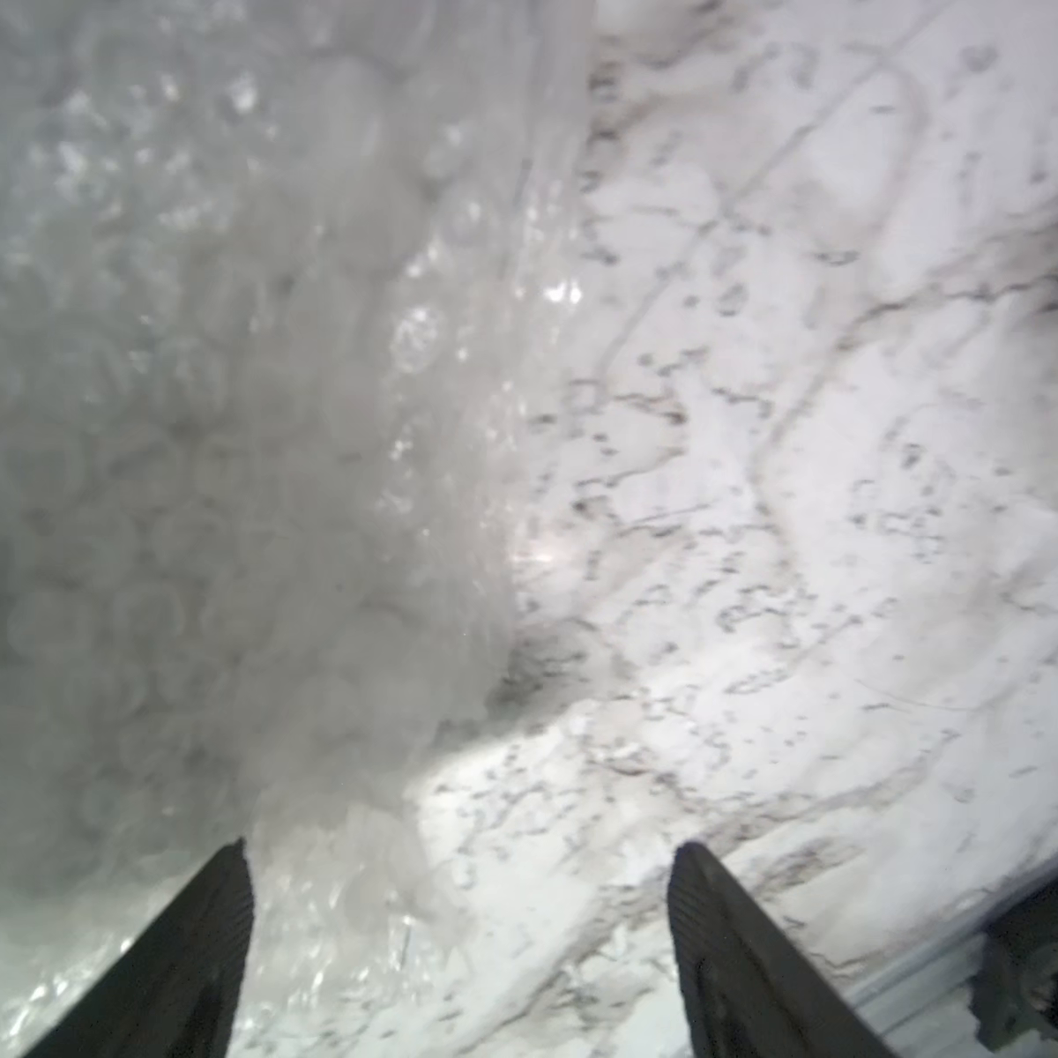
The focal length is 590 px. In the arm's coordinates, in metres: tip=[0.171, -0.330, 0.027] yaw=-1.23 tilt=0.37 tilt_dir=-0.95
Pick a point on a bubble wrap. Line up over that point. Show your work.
Bubble wrap: pixel (63, 299)
Where the gripper would land: (415, 799)
Error right in the picture ≈ -0.040 m
Error up in the picture ≈ 0.080 m
Picture right, in the arm's axes = (cos(yaw), sin(yaw)) = (cos(-1.23), sin(-1.23)) = (0.334, -0.942)
Picture up, in the arm's axes = (-sin(yaw), cos(yaw)) = (0.942, 0.334)
Move = error right * picture right + error up * picture up = -0.040 * (0.334, -0.942) + 0.080 * (0.942, 0.334) = (0.062, 0.064) m
New position = tip + move = (0.171, -0.330) + (0.062, 0.064) = (0.233, -0.266) m
Length of the move = sqrt(0.062^2 + 0.064^2) = 0.089 m
Lined up before moving (within 0.02 m)? 0.089 >= 0.02, so no
